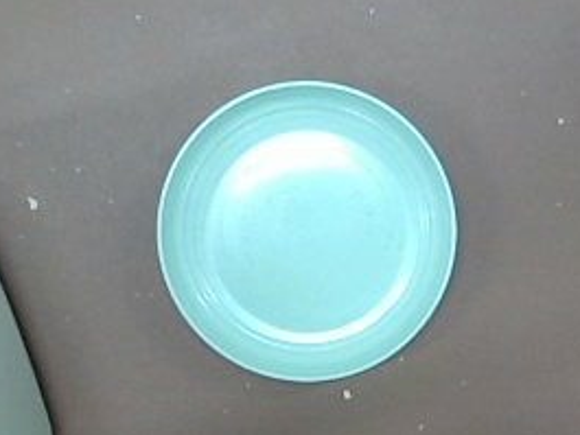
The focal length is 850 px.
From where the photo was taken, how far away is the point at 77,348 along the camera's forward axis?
595 millimetres

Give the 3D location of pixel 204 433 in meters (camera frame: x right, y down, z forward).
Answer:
(-0.061, 0.154, 0.594)

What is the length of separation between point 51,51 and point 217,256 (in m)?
0.176

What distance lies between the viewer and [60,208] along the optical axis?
1.948ft

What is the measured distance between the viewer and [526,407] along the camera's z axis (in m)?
0.587

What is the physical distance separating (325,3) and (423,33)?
6.9cm

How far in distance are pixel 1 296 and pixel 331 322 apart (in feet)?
0.732

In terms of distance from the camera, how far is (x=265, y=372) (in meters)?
0.572

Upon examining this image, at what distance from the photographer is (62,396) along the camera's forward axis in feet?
1.955

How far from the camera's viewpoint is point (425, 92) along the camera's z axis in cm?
58.5

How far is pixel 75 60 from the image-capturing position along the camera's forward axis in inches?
23.28

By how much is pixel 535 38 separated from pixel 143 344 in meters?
0.341

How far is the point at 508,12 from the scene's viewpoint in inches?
22.94

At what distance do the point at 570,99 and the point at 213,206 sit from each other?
0.254 m

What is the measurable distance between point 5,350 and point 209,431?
0.149 metres

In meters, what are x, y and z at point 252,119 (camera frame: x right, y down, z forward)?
(-0.024, -0.063, 0.573)

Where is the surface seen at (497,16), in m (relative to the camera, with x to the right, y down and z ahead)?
(0.141, -0.134, 0.583)

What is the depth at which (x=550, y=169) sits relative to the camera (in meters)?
0.584
